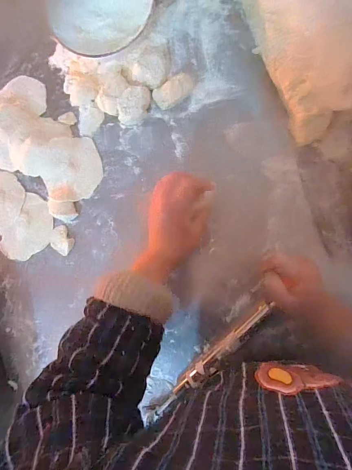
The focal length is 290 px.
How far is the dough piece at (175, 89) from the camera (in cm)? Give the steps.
Edges: (156, 104), (192, 77)
Real size ≈ 7.3 cm
Size in the image = √((192 - 156)² + (104 - 77)²) = 45 px
Depth = focal length · real size / size in the image = 290 · 7.3 / 45 = 47.0 cm
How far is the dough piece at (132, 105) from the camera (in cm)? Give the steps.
Edges: (131, 85), (131, 126)
Real size ≈ 6.8 cm
Size in the image = 126 - 85 = 41 px
Depth = focal length · real size / size in the image = 290 · 6.8 / 41 = 48.1 cm
